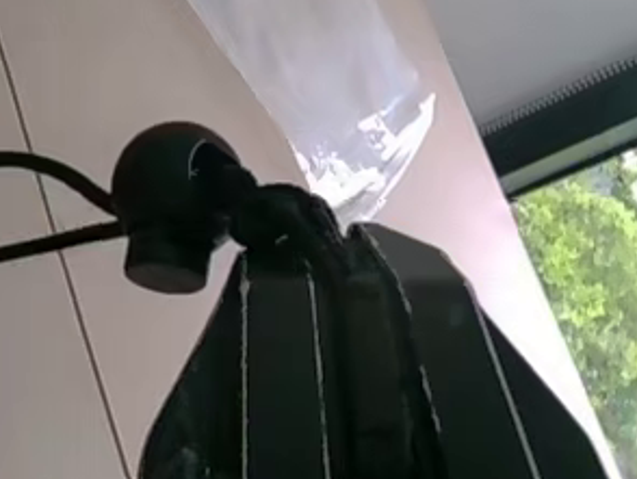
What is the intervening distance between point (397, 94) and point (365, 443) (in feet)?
1.574

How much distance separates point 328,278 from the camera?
84 mm

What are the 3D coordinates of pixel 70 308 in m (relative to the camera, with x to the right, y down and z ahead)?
(-0.089, 0.025, 0.302)

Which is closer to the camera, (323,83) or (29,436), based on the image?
(29,436)

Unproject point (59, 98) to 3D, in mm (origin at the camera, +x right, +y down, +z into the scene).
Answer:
(-104, -56, 329)

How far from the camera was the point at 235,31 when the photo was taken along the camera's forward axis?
1.398 ft

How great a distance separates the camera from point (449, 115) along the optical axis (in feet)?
2.011

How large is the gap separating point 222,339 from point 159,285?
3.2 centimetres

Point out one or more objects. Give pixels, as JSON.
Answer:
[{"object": "round cord stopper", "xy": [170, 206]}]

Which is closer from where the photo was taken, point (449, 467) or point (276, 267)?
point (449, 467)

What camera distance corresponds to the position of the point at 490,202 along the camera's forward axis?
1.995 feet

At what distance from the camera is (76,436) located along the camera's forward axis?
290 mm

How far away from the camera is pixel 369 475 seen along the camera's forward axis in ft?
0.219

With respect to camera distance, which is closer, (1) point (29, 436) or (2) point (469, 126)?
(1) point (29, 436)

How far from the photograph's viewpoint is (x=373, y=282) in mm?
83

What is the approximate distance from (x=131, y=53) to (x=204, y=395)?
325 mm

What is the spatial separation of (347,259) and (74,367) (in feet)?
0.757

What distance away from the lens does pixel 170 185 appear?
100 mm
